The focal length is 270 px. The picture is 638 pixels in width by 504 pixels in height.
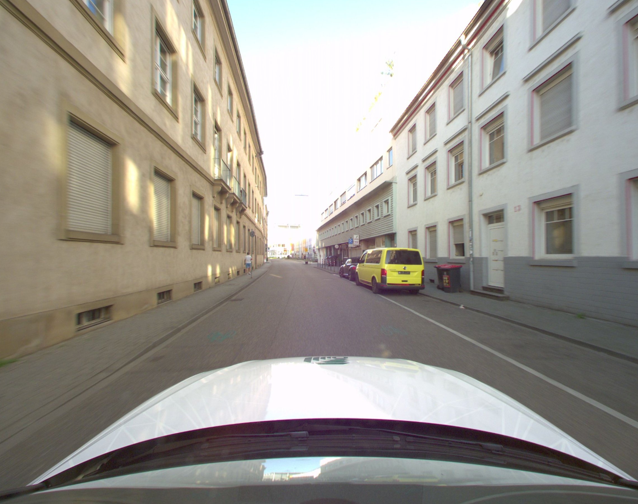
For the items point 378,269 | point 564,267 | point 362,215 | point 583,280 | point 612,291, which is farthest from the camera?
point 362,215

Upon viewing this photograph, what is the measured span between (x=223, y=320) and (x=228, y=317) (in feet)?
0.75

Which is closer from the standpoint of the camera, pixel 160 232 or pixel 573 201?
pixel 573 201

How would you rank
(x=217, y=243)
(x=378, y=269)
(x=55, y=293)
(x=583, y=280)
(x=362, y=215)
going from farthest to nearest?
(x=362, y=215)
(x=217, y=243)
(x=378, y=269)
(x=583, y=280)
(x=55, y=293)

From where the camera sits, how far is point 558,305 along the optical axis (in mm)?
6767

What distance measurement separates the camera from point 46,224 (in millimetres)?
4421

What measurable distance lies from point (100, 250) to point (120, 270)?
2.50 ft

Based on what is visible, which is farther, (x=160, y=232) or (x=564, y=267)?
(x=160, y=232)

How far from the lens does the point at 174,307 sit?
7.82 m

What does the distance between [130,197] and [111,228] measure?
93 cm

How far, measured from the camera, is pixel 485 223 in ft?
32.0

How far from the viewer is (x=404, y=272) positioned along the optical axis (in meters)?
10.5

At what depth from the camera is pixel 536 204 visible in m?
7.58

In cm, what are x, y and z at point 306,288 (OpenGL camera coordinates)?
(-59, -166, -1235)

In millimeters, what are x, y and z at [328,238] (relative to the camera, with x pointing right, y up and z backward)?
(1435, 2027, -41717)

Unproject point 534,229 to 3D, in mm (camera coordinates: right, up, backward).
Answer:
(6108, 641, -7567)

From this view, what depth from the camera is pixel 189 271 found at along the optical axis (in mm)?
10156

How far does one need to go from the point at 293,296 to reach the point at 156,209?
526 centimetres

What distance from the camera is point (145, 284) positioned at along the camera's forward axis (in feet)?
23.8

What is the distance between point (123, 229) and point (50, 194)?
1.92 metres

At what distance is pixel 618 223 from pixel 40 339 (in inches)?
424

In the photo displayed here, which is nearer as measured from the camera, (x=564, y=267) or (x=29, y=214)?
(x=29, y=214)

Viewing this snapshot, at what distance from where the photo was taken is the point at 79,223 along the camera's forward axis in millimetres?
5263
